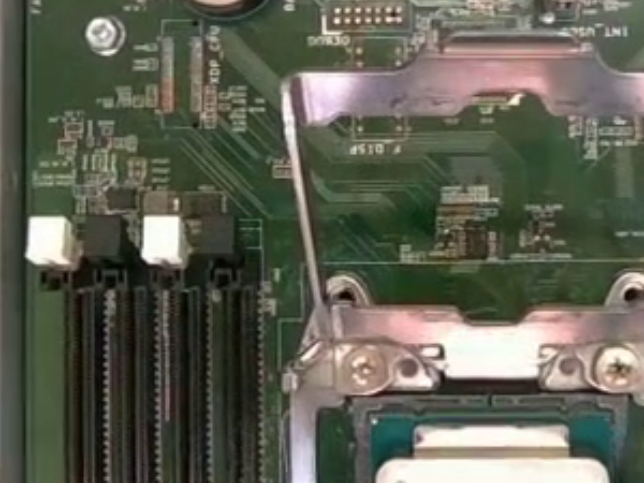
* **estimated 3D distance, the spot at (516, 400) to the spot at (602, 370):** 17 mm
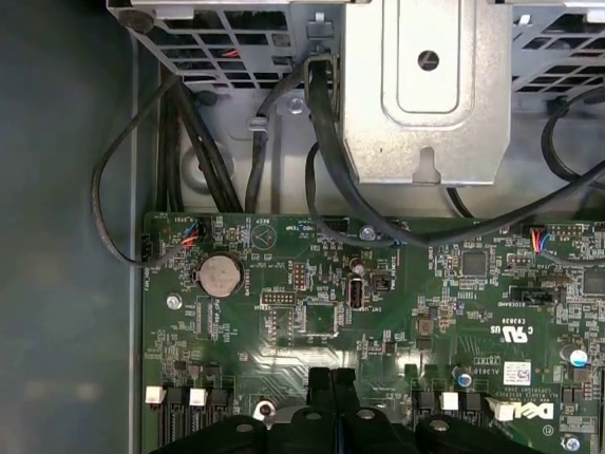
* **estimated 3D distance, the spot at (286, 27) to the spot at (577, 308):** 184 mm
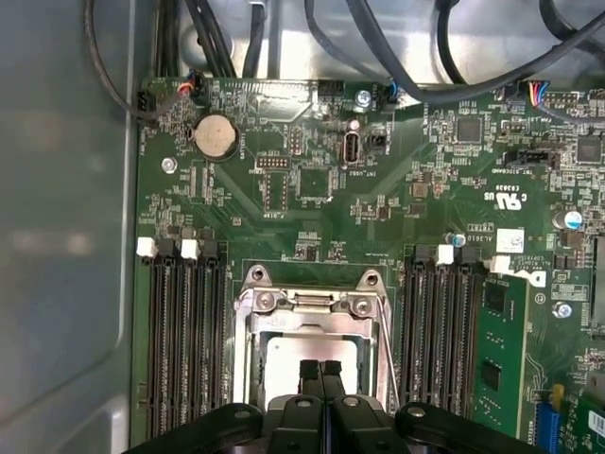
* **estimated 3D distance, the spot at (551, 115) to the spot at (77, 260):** 223 mm
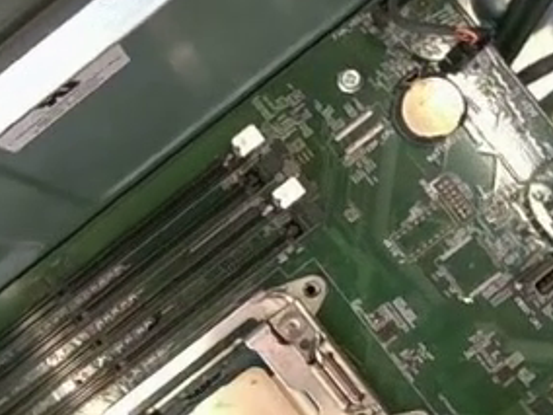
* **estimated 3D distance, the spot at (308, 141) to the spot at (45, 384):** 118 mm
